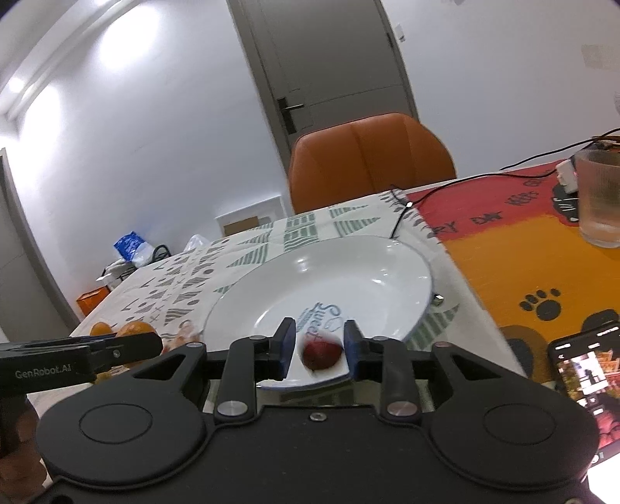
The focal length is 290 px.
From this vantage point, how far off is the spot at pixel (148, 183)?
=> approx. 173.7cm
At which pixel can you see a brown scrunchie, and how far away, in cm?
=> I don't see a brown scrunchie.
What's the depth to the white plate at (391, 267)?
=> approx. 27.1cm
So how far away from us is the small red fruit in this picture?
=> approx. 12.0cm
